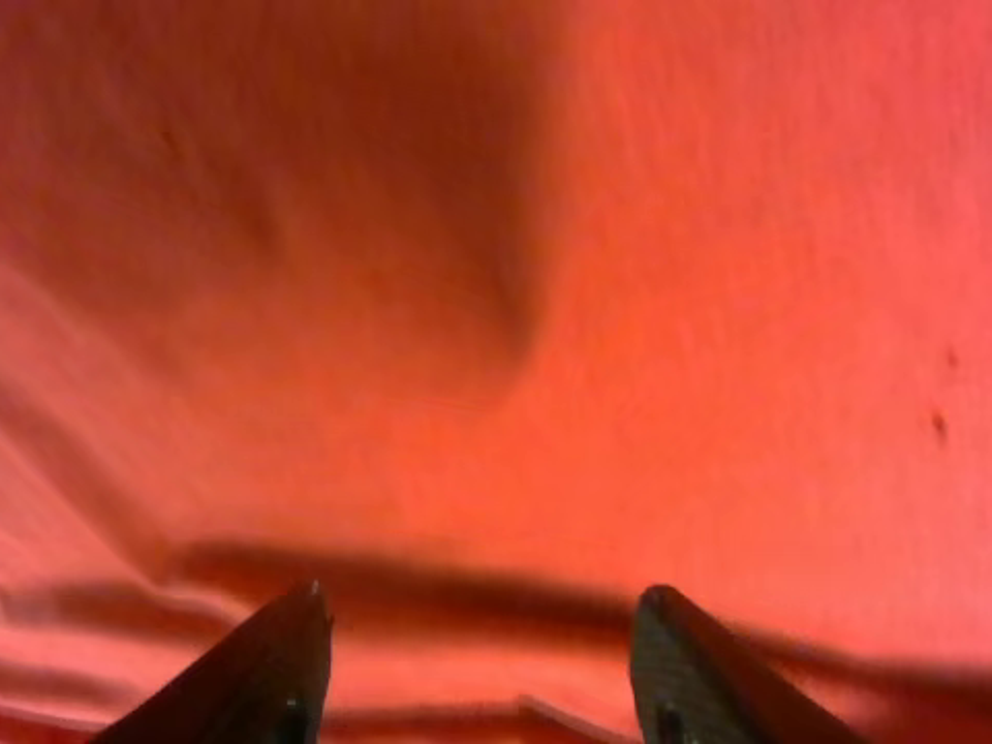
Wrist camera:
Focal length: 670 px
find the forward offset of the T-shirt at (511, 308) from the fingertips along the approach axis
A rough figure will do.
Answer: About 56 millimetres
What left-right and up-down translation of the end effector aligns it with the T-shirt at (511, 308), leaving depth alone? A rough figure will do.
Answer: Right: 6 millimetres, up: 26 millimetres
